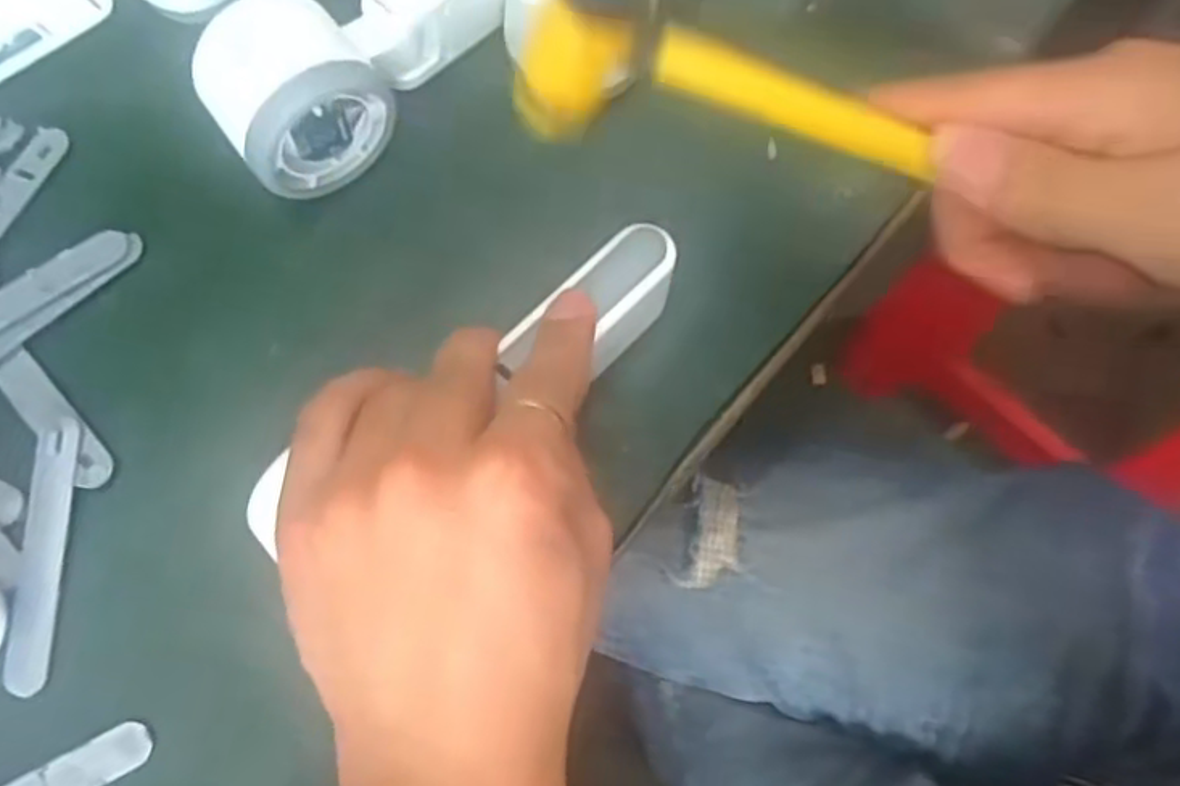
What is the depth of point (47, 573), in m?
0.32
